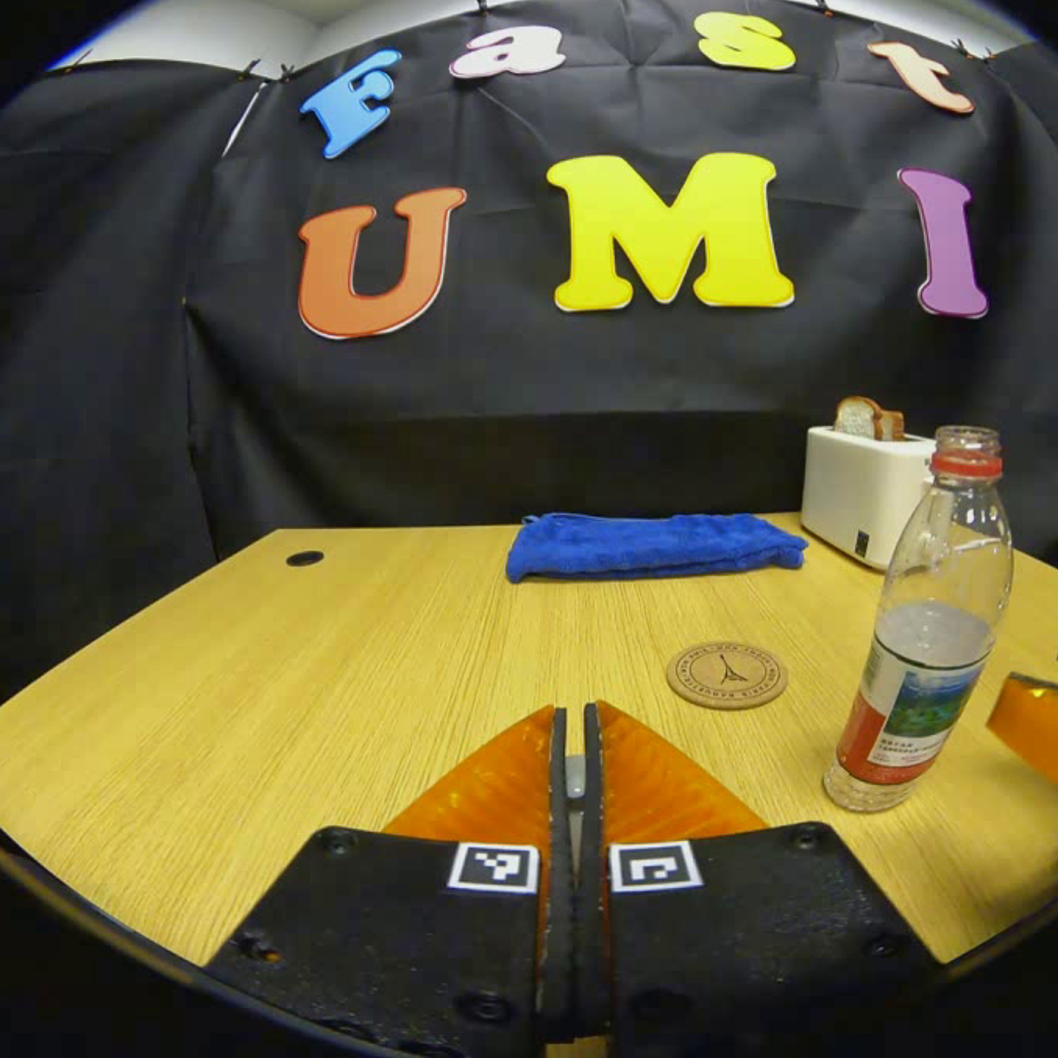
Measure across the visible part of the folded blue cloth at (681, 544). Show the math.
Physical size ≈ 34.7 cm
Opposite edges: (510, 549), (805, 541)
Size in the image = √((805 - 510)² + (549 - 541)²) = 295 px
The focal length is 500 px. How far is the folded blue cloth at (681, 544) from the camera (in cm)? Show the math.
Depth = focal length × physical size / size in the image = 500 × 34.7 / 295 = 58.8 cm
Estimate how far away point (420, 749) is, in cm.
26.8
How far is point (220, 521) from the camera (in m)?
0.768
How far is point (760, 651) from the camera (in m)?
0.370
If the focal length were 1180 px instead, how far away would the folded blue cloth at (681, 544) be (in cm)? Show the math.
Depth = focal length × physical size / size in the image = 1180 × 34.7 / 295 = 138.8 cm
